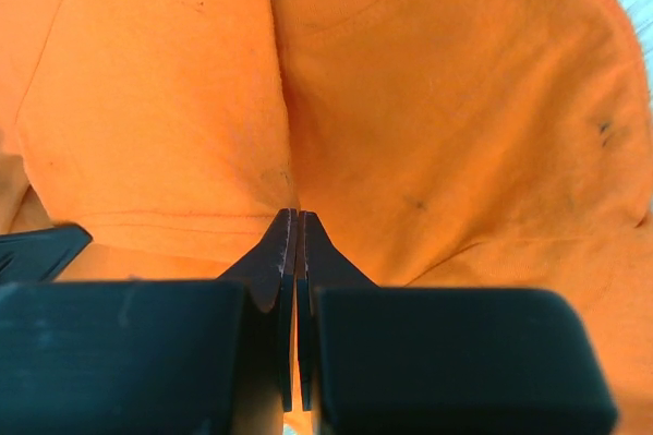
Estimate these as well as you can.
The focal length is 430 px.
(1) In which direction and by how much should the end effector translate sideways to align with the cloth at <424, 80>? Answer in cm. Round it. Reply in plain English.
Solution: The off-center distance of the cloth at <424, 80> from the gripper centerline is 4 centimetres to the right.
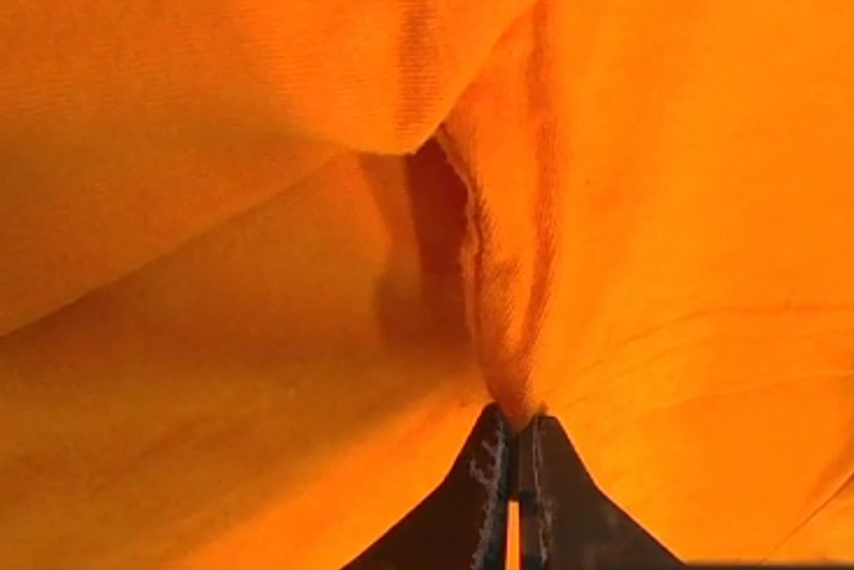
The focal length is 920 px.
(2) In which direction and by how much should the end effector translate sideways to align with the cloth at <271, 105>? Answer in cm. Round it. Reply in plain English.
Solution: The off-center distance of the cloth at <271, 105> from the gripper centerline is 3 centimetres to the left.
